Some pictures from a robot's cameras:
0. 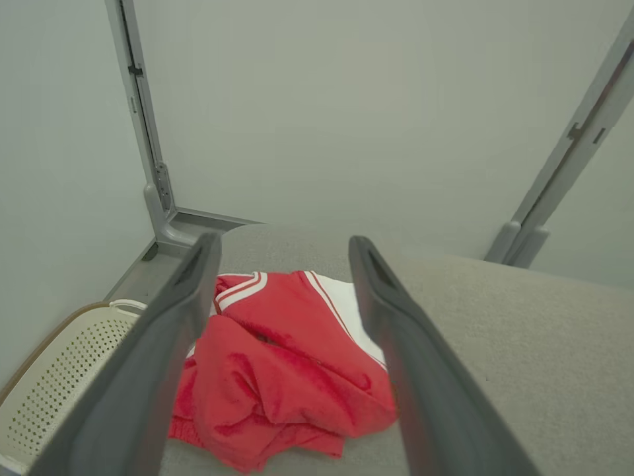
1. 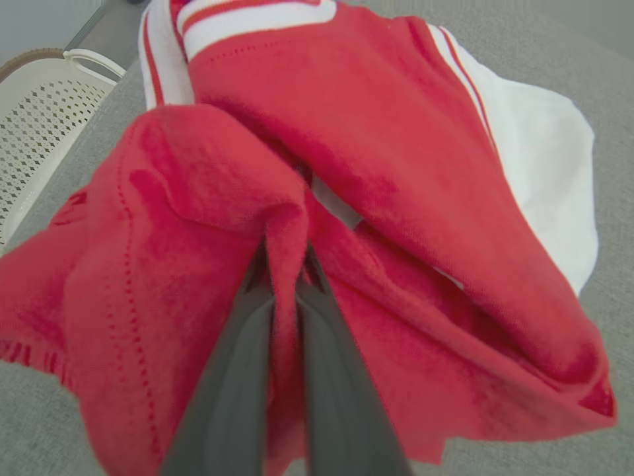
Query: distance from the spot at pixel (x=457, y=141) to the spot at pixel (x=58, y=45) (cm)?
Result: approximately 58.0 centimetres
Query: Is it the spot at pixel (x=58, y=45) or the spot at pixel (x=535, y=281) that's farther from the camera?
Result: the spot at pixel (x=58, y=45)
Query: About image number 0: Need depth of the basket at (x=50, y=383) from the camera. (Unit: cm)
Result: approximately 49.9 centimetres
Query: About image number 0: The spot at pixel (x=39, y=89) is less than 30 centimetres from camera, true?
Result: no
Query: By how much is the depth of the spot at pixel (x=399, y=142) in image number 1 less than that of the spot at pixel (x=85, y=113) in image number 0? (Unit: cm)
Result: 41.8 centimetres
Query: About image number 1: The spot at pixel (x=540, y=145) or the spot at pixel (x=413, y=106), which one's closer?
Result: the spot at pixel (x=413, y=106)
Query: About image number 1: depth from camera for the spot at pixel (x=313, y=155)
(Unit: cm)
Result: approximately 10.2 centimetres
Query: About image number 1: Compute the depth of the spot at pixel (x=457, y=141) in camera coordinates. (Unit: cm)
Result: approximately 13.1 centimetres
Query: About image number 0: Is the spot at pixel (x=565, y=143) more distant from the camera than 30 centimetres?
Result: yes
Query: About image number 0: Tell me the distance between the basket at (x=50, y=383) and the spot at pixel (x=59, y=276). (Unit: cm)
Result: approximately 19.1 centimetres
